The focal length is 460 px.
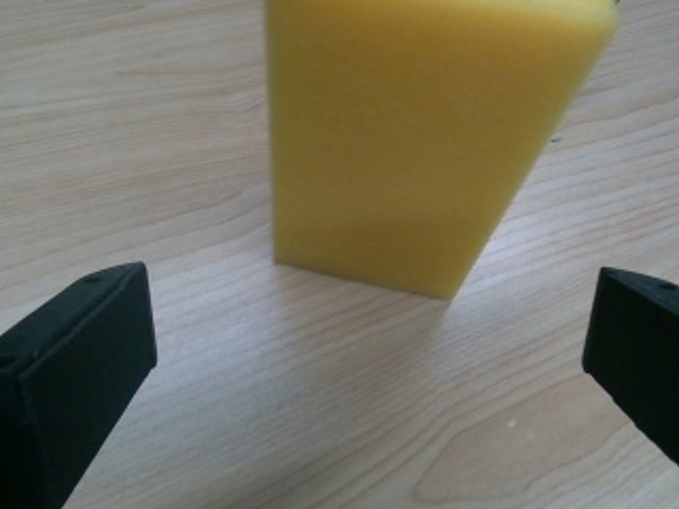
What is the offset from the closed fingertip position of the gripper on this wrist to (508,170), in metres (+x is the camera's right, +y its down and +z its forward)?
(0.037, -0.029, 0.004)

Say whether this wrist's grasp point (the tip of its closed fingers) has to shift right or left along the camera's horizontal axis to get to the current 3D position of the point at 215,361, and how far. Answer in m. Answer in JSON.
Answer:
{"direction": "left", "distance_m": 0.047}

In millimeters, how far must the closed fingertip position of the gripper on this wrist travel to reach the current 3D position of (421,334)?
62

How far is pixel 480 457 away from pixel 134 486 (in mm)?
105

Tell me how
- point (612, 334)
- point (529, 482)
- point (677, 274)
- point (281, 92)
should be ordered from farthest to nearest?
1. point (677, 274)
2. point (529, 482)
3. point (281, 92)
4. point (612, 334)

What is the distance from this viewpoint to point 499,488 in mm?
141

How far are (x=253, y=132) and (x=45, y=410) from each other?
172 mm

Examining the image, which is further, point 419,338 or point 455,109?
point 419,338

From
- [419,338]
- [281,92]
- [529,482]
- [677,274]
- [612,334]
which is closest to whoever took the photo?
[612,334]

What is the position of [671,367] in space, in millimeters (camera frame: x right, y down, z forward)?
(54, 18, 76)

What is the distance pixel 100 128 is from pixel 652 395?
221 millimetres

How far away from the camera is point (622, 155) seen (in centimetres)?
23.0

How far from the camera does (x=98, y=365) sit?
7.3cm

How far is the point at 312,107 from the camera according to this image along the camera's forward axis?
115mm

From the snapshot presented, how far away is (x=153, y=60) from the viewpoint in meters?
0.235

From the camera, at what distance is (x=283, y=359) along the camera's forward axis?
0.156m

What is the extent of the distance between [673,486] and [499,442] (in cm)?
5.5

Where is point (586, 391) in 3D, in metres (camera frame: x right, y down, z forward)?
(0.085, 0.047, 0.161)

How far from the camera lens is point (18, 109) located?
0.679 feet

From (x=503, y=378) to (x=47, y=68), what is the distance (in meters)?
0.252

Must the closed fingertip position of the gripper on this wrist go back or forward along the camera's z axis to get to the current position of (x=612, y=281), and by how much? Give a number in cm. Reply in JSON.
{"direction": "back", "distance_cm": 2.6}

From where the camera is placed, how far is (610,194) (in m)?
0.215

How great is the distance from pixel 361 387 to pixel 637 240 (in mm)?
139

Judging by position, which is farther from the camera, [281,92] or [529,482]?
[529,482]

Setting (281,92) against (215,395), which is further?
(215,395)

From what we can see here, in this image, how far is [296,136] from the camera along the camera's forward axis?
0.405 feet

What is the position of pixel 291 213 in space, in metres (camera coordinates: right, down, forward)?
(-0.016, -0.014, 0.151)
